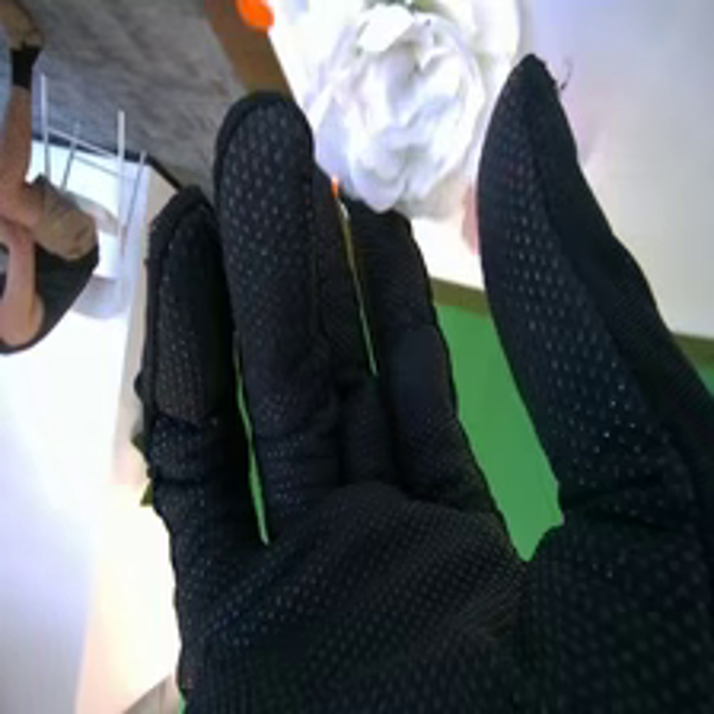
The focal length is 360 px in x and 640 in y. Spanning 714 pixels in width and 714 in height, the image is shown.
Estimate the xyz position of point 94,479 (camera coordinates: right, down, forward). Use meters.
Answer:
(-1.602, 0.424, 2.146)

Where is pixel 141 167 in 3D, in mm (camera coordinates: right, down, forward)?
(-1347, -648, 2201)

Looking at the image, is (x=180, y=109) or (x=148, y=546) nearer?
(x=180, y=109)

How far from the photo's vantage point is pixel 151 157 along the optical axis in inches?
86.78

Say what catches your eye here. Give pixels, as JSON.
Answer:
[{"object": "white bloom", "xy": [400, 119]}]

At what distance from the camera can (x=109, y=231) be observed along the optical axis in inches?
83.74

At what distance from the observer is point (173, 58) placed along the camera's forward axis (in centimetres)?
157.4

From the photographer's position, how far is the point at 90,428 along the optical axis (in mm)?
2164

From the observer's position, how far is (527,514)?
0.634m

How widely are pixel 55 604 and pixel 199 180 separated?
5.457 ft

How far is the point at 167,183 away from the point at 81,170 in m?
0.456

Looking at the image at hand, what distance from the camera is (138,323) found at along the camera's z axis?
7.364ft

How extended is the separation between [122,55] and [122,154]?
64.9cm

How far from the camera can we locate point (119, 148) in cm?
213.1

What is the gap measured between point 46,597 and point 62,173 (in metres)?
1.422

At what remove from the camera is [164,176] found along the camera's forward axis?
2.335 metres
